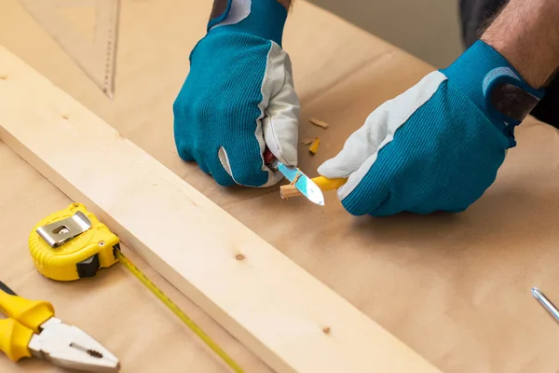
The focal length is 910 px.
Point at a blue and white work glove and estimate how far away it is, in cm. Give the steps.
Position in the image: (436, 140)
Edge pixels: (343, 203), (522, 78)
Size in pixels = sqrt((522 - 343)^2 + (203 - 78)^2) = 218 px
True size: about 18.0 cm
Depth = focal length * true size / size in pixels = 910 * 18.0 / 218 = 75.1 cm
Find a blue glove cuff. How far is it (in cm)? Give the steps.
Position in the image: (494, 87)
Edge pixels: (461, 55), (524, 117)
Size in pixels = sqrt((524 - 461)^2 + (117 - 55)^2) = 88 px
True size: about 7.3 cm
Depth = focal length * true size / size in pixels = 910 * 7.3 / 88 = 75.5 cm
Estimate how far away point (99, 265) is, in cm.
72.3
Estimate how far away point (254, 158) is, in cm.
77.0
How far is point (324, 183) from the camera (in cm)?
76.3
